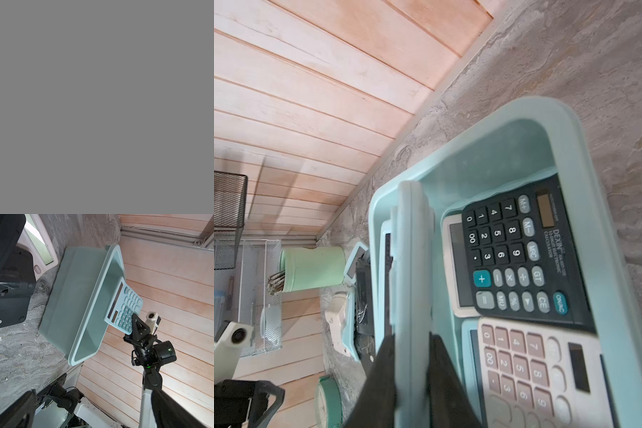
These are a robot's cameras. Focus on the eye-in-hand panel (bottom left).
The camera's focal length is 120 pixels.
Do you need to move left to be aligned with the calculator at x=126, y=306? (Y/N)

N

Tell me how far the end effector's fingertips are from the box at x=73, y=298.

230 mm

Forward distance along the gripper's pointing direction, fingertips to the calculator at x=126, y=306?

241 mm

